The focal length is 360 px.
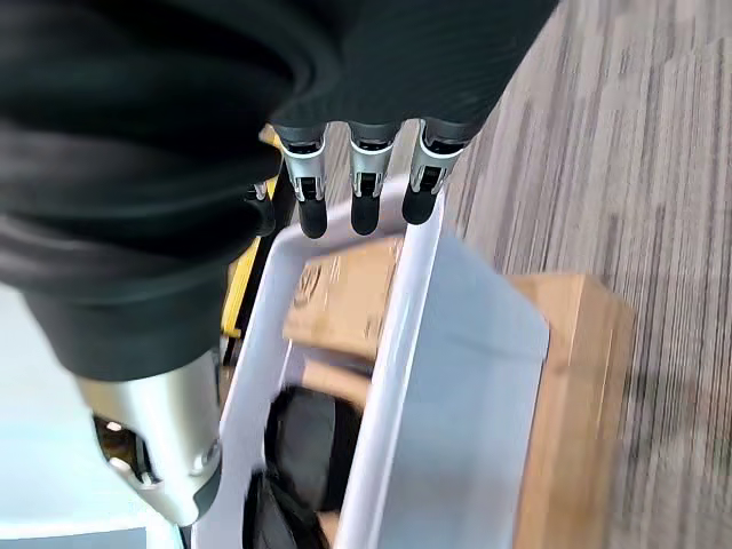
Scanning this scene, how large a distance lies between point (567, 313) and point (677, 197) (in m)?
0.35

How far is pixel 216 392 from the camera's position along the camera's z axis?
11.9 centimetres

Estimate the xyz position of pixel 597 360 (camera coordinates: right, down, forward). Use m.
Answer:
(0.363, 0.100, 0.529)

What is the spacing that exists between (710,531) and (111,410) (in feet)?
2.46

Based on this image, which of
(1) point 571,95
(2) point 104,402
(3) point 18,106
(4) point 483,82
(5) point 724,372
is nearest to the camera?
(3) point 18,106

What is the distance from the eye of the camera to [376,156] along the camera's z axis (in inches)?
5.58

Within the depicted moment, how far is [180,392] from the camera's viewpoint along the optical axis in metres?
0.10

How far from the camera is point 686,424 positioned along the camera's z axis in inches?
21.12

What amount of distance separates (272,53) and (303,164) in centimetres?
8.9

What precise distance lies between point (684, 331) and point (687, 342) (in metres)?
0.02

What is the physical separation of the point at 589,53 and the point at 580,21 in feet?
0.34

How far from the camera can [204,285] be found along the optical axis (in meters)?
0.08

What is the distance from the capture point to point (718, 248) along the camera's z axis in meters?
0.57

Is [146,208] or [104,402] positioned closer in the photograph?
[146,208]

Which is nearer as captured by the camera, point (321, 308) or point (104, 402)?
point (104, 402)

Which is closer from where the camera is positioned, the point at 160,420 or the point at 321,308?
the point at 160,420

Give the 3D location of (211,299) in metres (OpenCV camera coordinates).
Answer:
(-0.033, 0.002, 0.086)

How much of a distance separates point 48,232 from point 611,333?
673 mm

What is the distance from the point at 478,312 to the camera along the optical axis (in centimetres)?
37.6

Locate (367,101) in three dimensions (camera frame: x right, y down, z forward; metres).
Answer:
(0.004, -0.043, 0.081)

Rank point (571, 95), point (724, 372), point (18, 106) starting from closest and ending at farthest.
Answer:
point (18, 106)
point (724, 372)
point (571, 95)

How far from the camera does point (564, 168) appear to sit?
2.617ft

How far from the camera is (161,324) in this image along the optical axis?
8.2 cm
